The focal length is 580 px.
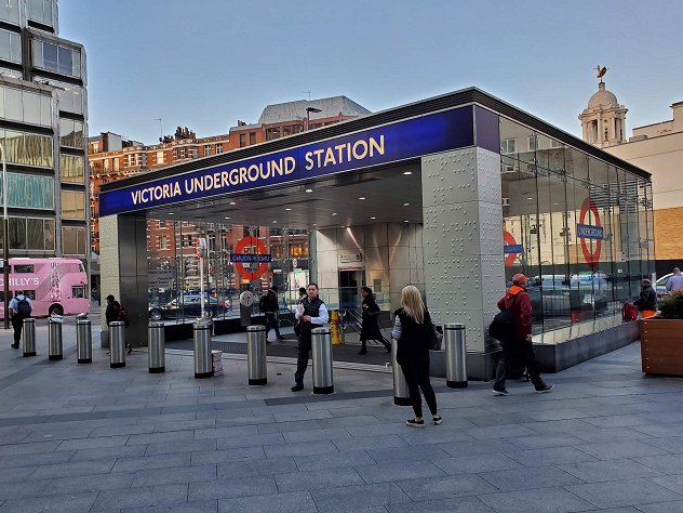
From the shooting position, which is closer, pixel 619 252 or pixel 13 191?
pixel 619 252

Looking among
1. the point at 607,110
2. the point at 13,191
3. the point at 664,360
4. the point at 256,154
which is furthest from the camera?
the point at 607,110

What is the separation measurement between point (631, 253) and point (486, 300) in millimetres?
11916

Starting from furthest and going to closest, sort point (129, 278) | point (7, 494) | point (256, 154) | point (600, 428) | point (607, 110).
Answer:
1. point (607, 110)
2. point (129, 278)
3. point (256, 154)
4. point (600, 428)
5. point (7, 494)

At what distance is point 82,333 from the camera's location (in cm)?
1473

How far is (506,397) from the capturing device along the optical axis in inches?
350

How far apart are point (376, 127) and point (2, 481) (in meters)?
8.48

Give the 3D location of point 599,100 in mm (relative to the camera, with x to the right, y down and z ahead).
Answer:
(33997, -20618, 77565)

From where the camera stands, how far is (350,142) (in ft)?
39.0

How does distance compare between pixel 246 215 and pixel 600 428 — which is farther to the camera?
pixel 246 215

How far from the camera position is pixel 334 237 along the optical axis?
28.8 m

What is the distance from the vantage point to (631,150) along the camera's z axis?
4858cm

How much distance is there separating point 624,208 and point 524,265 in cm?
892

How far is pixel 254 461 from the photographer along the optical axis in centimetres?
610

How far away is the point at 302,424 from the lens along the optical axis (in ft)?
25.0

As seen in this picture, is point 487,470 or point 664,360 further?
point 664,360

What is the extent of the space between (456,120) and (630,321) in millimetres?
8709

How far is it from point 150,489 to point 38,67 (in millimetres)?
59310

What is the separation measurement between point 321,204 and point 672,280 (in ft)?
33.8

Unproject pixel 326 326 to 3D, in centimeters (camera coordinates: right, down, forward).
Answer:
(-26, 122, 1020)

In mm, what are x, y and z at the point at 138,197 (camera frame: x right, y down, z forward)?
(-6092, -1770, 17322)

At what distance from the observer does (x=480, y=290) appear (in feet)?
33.2

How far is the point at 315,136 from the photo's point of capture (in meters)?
12.5
